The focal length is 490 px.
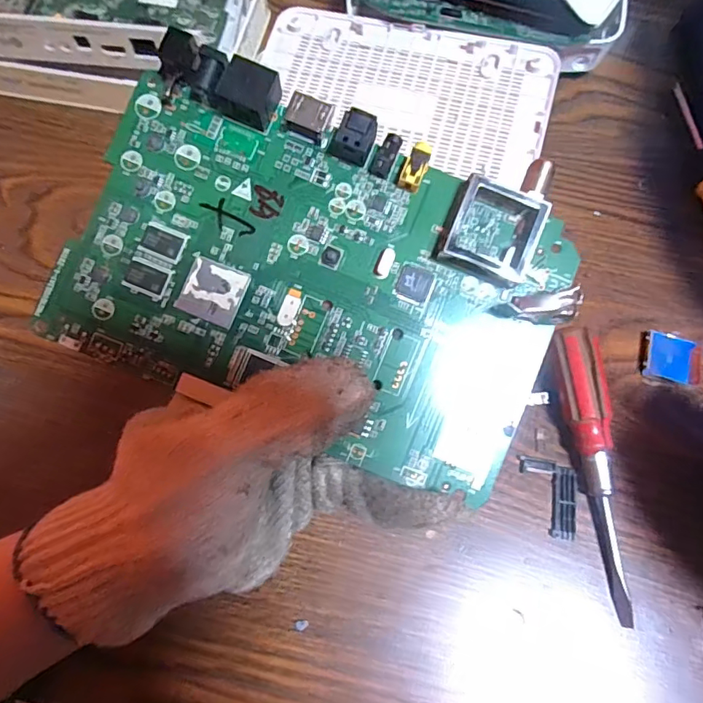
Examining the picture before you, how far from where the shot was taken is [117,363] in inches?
6.53

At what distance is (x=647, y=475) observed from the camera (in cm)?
27.1

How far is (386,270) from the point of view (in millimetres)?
170

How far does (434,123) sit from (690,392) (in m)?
0.208

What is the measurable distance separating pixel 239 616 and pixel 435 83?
0.310m

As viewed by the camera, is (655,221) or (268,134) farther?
(655,221)

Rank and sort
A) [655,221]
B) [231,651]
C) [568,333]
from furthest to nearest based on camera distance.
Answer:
[655,221] → [568,333] → [231,651]

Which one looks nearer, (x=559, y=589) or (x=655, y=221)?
(x=559, y=589)

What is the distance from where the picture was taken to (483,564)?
24.1cm

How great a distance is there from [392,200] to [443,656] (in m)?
0.203

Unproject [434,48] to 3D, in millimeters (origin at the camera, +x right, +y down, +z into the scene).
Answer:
(51, -185, 300)

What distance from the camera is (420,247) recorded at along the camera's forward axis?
171 mm

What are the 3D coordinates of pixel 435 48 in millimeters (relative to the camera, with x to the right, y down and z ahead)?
(51, -185, 300)

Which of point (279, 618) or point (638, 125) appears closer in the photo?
point (279, 618)

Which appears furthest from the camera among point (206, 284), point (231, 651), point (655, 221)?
point (655, 221)

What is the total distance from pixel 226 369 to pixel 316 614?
0.458ft

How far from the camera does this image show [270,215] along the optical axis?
0.555 ft

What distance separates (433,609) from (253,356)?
0.508ft

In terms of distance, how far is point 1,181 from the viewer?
1.029ft

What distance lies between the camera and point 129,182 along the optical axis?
0.167 metres

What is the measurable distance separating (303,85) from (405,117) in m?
0.068

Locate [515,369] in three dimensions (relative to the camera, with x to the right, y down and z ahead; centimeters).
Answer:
(5.7, 0.6, 16.9)

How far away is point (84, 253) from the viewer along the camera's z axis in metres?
0.166
